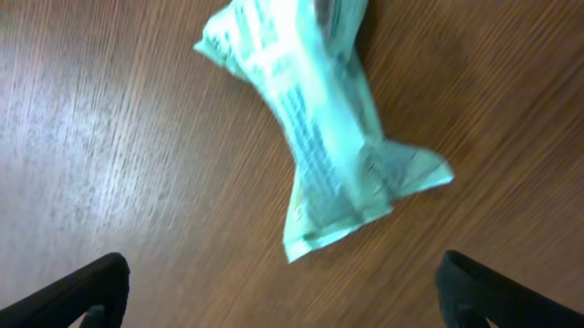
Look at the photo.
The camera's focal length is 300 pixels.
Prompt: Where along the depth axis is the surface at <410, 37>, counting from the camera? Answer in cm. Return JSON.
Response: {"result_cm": 13.1}

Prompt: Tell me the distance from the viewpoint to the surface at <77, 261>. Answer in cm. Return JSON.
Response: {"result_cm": 21.1}

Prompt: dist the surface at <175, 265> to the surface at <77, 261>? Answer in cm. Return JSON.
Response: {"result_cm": 7.8}

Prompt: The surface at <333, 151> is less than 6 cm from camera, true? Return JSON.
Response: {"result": false}

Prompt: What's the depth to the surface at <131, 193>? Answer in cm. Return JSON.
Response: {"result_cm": 18.2}

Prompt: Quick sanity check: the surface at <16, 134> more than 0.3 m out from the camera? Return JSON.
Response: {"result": false}

